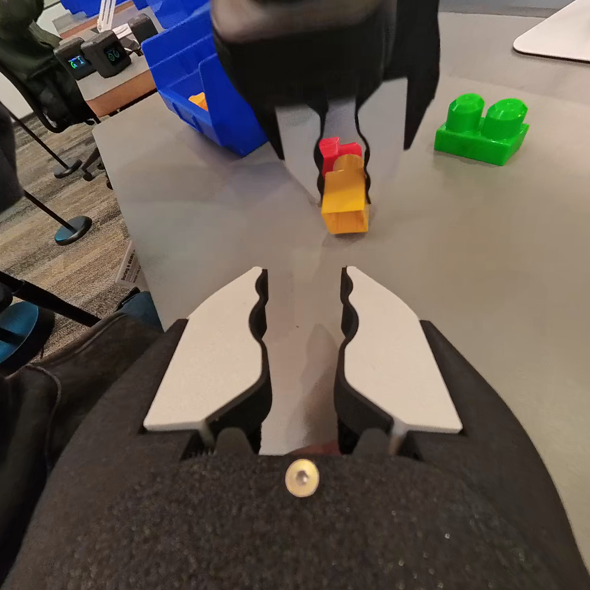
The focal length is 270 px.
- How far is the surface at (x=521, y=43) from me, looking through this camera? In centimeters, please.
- In camera coordinates, the surface at (x=521, y=43) has a depth of 30.2 centimeters.
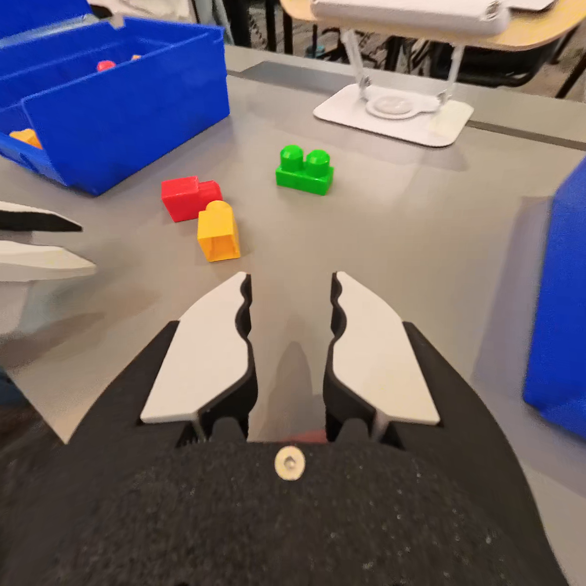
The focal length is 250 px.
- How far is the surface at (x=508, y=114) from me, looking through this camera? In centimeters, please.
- In camera coordinates, the surface at (x=508, y=114) has a depth of 39.6 centimeters.
